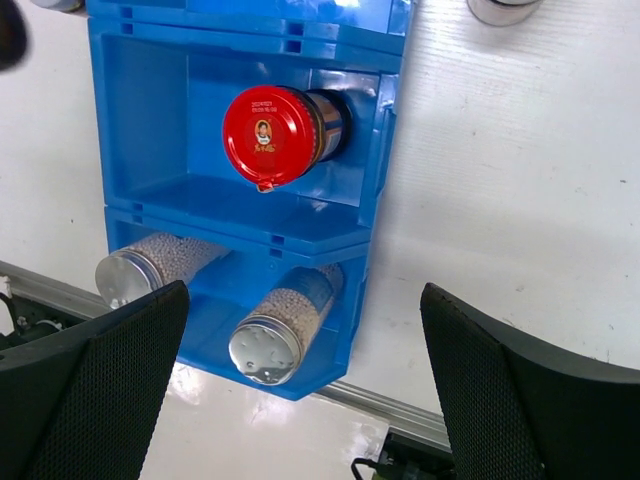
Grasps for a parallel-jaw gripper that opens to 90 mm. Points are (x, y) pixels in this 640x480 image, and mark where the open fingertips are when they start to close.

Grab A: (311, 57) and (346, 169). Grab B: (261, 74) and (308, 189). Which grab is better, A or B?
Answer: B

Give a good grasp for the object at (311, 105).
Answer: [[269, 72], [296, 196]]

